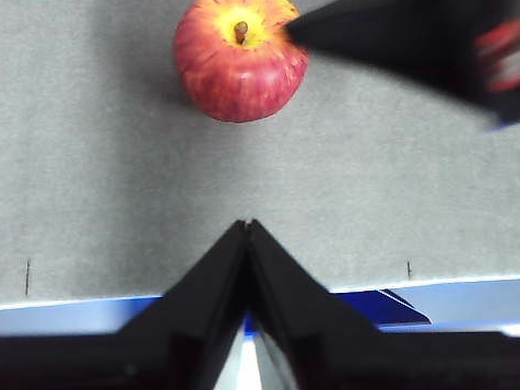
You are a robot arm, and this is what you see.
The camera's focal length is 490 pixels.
> What's the left-right and up-down distance between where the gripper is pointing and the apple at (241, 67) in cm? Tell me briefly.
0.3 centimetres to the left and 1.7 centimetres up, then it's aligned.
> How much more must the gripper move forward for its fingers to be level with the apple at (241, 67) in cm? Tell me briefly.
Looks like 13.6 centimetres.
